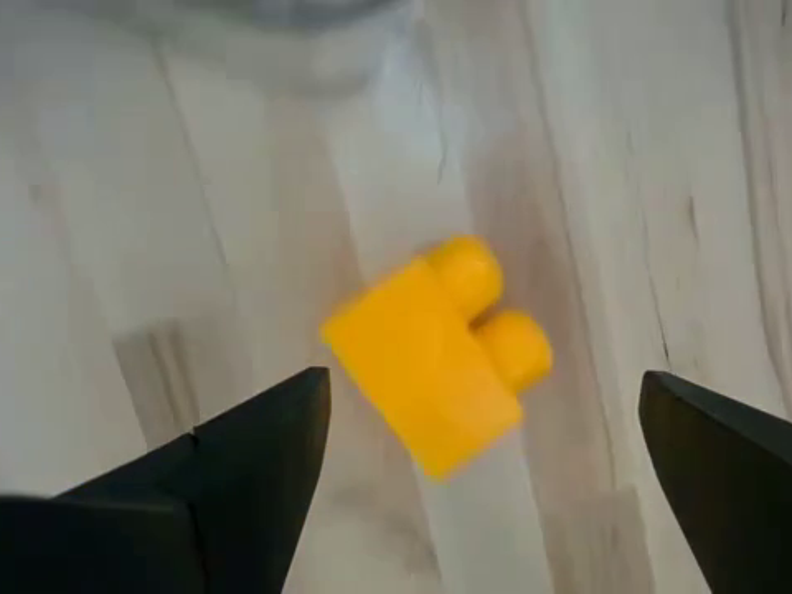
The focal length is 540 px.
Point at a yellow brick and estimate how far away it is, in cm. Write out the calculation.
Pixel: (434, 367)
Endpoints: (391, 273), (504, 434)
Apparent size = sqrt((504 - 391)^2 + (434 - 273)^2) = 197 px
Physical size ≈ 6.4 cm
Depth = focal length * physical size / apparent size = 540 * 6.4 / 197 = 17.5 cm
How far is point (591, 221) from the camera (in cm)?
20.3
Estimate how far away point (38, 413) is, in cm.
18.0
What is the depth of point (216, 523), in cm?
6.3
